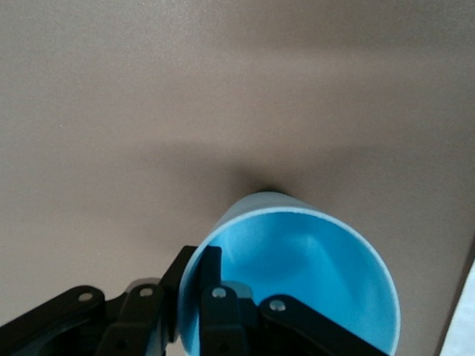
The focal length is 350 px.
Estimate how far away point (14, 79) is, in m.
0.20
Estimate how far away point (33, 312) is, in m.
0.10
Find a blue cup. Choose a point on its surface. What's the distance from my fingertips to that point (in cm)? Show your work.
Where the fingertips would meet: pixel (197, 276), depth ≈ 16.4 cm
Blue cup: pixel (284, 248), depth ≈ 20.1 cm
Ahead = object depth − fingertip depth = 20.1 − 16.4 = 3.7 cm
Right of the fingertips ≈ 4.7 cm
Down from the fingertips ≈ -0.2 cm
Straight-line distance = √(ahead² + right² + down²) = √(3.7² + 4.7² + (-0.2)²) = 6.0 cm
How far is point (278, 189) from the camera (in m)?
0.20
